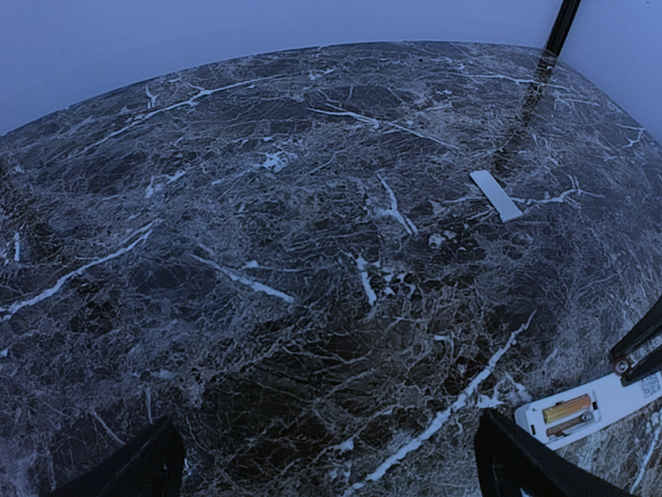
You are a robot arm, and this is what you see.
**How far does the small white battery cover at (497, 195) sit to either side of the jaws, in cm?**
right: 16.1

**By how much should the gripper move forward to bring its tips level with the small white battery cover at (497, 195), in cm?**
23.8

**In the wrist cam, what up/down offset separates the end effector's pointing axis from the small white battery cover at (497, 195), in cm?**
up: 1.0

